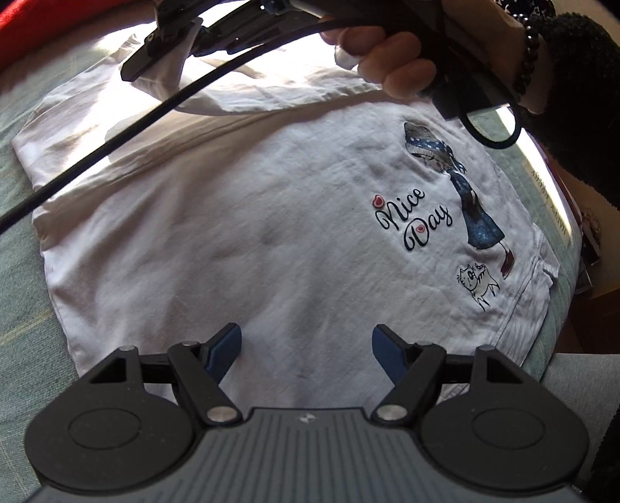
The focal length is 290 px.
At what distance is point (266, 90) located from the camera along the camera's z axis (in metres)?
0.227

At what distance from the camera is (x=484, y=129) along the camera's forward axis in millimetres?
352

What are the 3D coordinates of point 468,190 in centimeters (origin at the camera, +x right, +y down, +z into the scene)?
(16.8, -7.4, 26.0)

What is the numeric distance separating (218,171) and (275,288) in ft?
0.303

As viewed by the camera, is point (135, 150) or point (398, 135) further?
point (398, 135)

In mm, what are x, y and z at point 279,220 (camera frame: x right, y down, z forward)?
(-18, -27, 189)

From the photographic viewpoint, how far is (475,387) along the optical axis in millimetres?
65

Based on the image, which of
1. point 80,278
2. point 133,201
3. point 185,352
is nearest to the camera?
point 185,352

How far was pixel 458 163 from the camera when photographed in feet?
0.905

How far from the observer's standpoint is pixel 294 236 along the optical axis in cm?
18.8

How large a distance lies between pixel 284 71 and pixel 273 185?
5.60 inches

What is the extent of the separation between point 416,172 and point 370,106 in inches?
3.32

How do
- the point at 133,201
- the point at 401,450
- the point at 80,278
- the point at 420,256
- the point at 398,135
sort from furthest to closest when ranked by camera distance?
the point at 398,135 → the point at 420,256 → the point at 133,201 → the point at 80,278 → the point at 401,450

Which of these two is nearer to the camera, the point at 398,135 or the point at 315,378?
the point at 315,378

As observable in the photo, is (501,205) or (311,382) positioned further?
(501,205)

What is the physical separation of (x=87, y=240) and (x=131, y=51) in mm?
244

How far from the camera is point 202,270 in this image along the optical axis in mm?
165

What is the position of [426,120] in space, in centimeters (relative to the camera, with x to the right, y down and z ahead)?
(13.7, -16.2, 28.3)

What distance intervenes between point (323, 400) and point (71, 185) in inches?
8.85

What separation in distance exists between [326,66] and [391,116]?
0.294 ft

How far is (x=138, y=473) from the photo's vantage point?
36mm

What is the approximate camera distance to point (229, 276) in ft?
0.554

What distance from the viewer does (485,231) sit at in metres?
0.250
